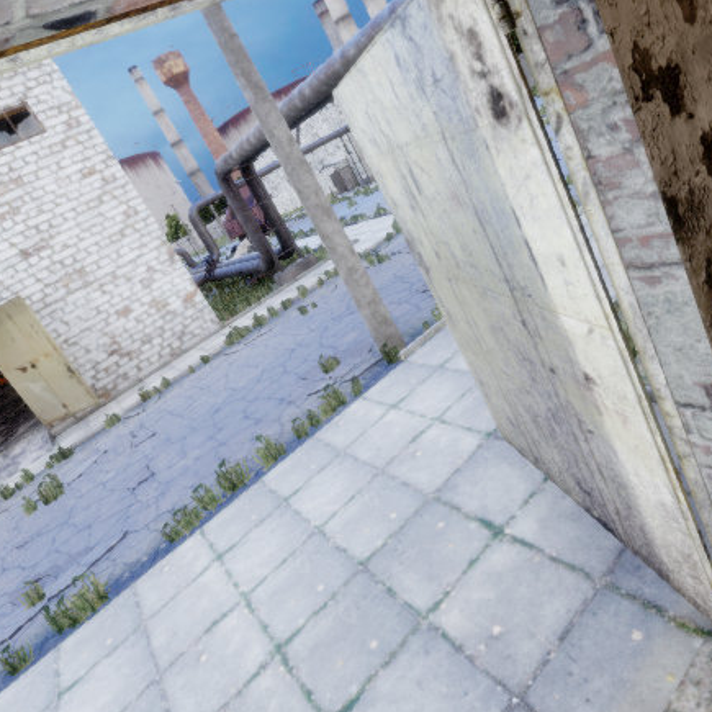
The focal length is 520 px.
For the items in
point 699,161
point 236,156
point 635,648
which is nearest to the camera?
point 699,161

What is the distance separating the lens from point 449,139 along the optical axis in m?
2.78

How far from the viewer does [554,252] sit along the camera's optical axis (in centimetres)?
243

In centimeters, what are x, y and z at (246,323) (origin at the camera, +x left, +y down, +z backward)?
(379, -121, -1833)

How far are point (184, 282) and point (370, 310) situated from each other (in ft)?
39.8

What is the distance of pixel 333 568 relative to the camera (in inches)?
216

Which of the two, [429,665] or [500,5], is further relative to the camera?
[429,665]

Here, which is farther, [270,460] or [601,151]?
[270,460]

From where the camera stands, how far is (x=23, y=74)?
635 inches

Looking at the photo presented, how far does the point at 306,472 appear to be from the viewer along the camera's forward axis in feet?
24.3

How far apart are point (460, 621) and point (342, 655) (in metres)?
1.05

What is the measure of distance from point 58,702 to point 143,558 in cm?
191

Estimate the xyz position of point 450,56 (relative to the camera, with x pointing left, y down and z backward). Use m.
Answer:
(-0.44, -1.38, -2.27)

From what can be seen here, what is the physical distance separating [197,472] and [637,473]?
25.3ft

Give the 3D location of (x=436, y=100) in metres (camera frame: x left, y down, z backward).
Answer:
(-0.43, -1.36, -2.66)

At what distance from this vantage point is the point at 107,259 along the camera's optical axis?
702 inches

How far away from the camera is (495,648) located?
3.91 meters

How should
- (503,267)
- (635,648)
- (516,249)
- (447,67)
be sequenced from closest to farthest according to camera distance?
(447,67), (516,249), (503,267), (635,648)

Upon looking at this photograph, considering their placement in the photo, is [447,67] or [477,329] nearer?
[447,67]

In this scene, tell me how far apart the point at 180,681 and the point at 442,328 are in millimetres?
6313

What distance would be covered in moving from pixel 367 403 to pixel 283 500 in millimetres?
2006

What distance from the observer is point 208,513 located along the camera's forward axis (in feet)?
25.6

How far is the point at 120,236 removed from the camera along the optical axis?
17962mm
